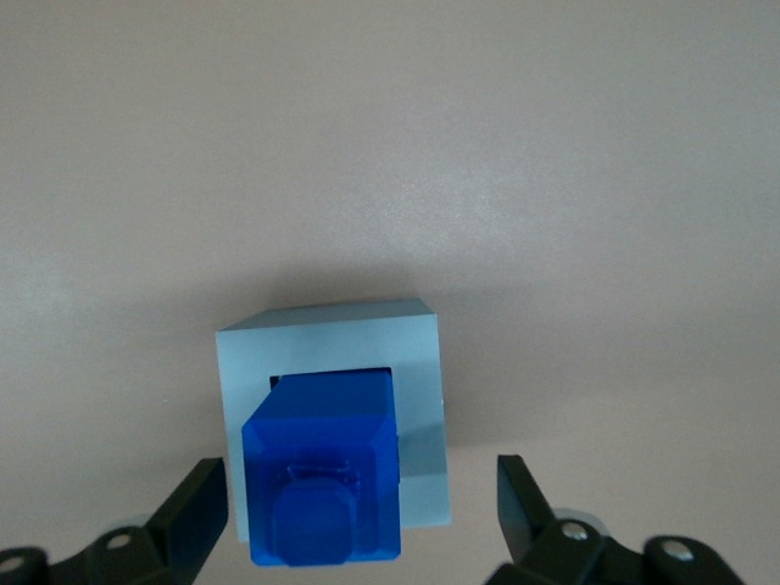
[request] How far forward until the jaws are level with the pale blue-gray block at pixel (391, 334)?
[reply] 0.050 m.
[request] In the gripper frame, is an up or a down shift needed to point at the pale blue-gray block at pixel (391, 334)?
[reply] Up.
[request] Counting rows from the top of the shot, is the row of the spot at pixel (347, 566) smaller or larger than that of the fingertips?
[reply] Larger.
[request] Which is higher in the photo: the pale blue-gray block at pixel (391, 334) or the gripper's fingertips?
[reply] The pale blue-gray block at pixel (391, 334).
